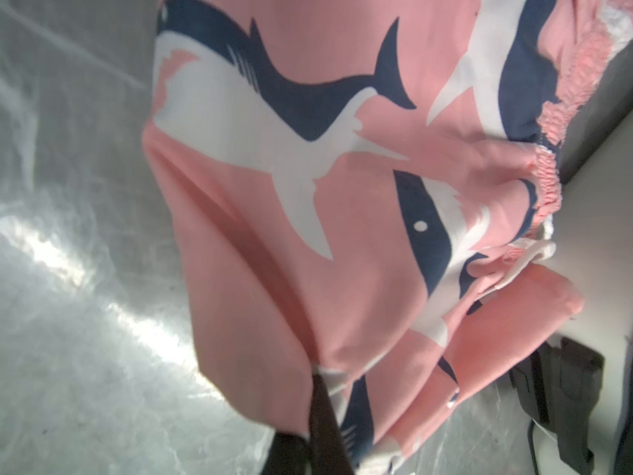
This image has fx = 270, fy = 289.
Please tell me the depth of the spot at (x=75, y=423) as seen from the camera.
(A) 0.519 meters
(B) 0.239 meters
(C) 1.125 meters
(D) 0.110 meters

D

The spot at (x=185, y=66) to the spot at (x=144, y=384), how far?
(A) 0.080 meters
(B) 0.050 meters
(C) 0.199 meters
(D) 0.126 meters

D

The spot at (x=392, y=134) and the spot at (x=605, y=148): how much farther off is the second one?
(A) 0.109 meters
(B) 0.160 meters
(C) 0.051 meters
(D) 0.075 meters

D

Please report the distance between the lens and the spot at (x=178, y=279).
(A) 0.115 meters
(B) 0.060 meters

A

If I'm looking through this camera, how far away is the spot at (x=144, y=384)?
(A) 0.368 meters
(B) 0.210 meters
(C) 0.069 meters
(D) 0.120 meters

D

